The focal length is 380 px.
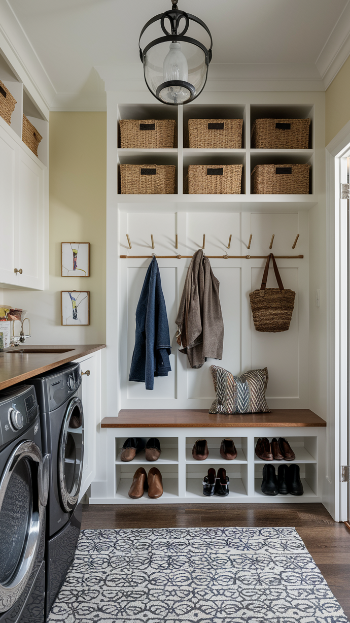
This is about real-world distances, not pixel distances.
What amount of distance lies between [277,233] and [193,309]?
84cm

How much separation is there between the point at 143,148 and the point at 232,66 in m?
0.75

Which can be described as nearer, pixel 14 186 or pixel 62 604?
pixel 62 604

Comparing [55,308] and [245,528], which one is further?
[55,308]

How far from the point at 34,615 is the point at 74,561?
0.53 meters

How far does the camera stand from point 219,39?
6.93 feet

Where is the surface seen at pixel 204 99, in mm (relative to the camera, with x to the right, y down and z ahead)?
(193, -1396, 2471)

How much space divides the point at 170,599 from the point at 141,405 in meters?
1.24

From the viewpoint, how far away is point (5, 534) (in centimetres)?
107

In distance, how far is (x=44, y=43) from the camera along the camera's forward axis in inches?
84.7

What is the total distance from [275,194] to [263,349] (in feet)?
3.50

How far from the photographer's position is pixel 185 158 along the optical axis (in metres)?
2.60

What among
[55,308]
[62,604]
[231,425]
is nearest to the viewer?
[62,604]

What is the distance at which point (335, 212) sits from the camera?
2.22 m

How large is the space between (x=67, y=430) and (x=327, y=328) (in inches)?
63.5

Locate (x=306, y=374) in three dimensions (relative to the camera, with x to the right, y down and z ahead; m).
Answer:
(0.94, 0.45, 2.69)

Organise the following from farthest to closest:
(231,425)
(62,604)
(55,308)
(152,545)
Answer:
1. (55,308)
2. (231,425)
3. (152,545)
4. (62,604)

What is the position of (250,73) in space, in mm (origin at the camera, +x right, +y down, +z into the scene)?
(483, -1526, 2398)

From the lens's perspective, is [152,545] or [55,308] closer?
[152,545]

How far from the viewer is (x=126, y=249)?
2.68 metres

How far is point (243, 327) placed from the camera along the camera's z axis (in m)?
2.70

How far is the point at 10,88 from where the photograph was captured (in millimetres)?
2269

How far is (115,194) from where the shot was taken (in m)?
2.49
